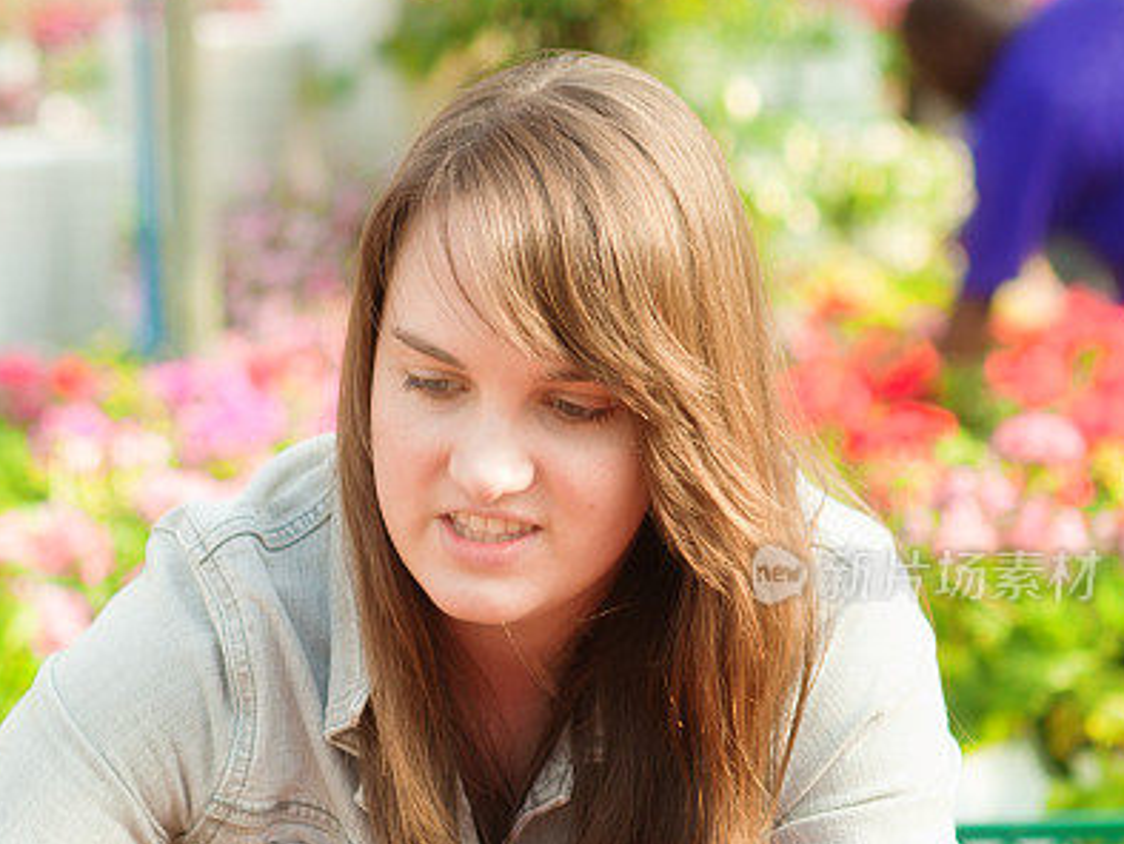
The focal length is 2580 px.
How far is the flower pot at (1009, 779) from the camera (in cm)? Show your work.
Edges: (959, 784), (1050, 784)
Actual span: about 10.9 cm
Span in the image = 1050 - 959 = 91 px
Depth = focal length * actual span / span in the image = 2580 * 10.9 / 91 = 309.0 cm
